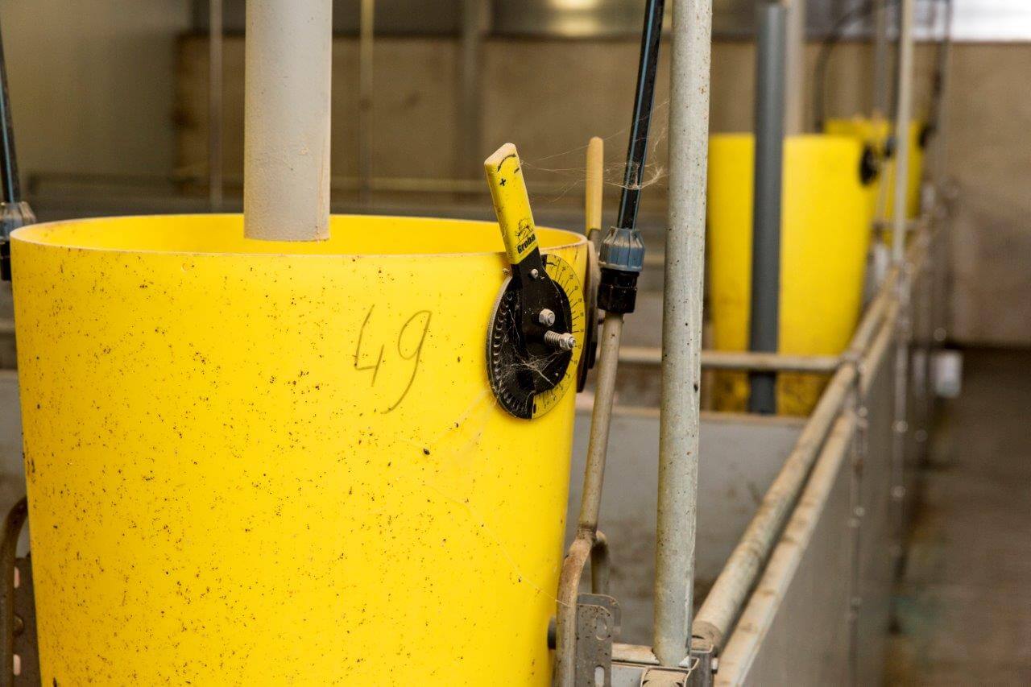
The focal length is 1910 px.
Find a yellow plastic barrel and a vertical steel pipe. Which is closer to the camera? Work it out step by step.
Yellow plastic barrel: at (282, 455), depth ≈ 170.7 cm
Vertical steel pipe: at (601, 422), depth ≈ 189.8 cm
Compare the depths: 170.7 < 189.8
Closer: yellow plastic barrel
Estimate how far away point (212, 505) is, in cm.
171.5
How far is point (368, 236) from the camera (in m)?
2.202
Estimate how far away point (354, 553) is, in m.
1.733
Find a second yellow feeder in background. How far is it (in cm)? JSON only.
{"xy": [802, 256], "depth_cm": 443.2}
